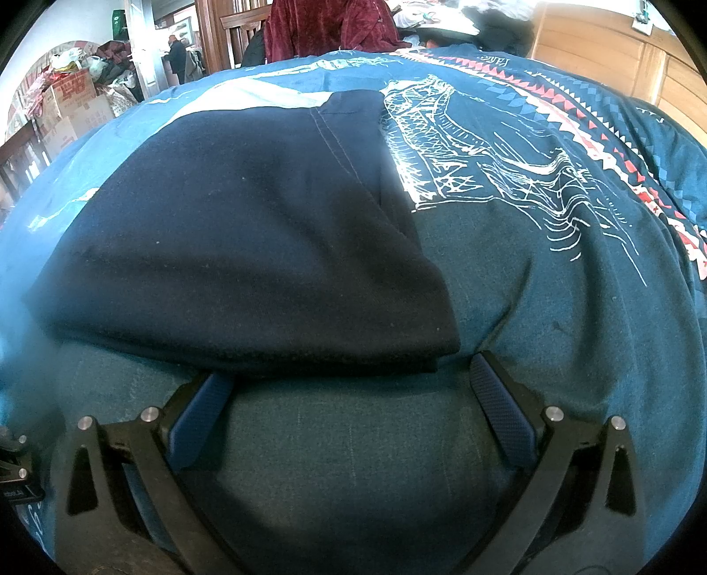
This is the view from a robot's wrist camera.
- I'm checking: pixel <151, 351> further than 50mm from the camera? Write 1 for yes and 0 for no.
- 1
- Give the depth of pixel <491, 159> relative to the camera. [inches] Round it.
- 6in
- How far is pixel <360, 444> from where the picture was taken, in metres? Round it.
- 0.07m
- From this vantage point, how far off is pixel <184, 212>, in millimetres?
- 112mm
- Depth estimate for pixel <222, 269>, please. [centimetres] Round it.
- 10cm
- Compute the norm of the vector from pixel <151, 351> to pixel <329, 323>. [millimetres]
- 74mm
